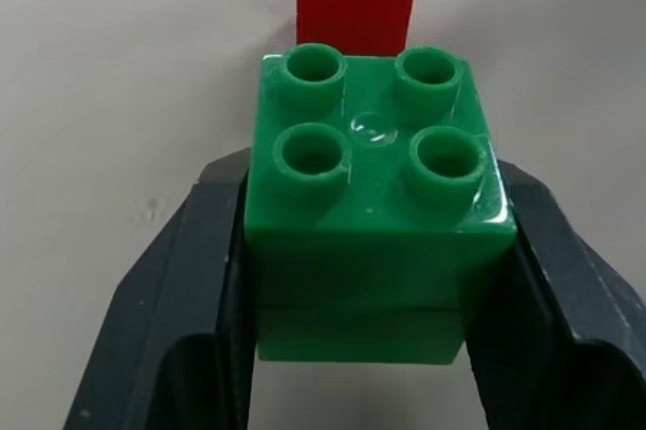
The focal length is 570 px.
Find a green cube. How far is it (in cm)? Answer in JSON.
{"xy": [379, 215], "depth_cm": 6.8}
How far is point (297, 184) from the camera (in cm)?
6.6
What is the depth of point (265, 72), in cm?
8.5
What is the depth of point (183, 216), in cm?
7.1
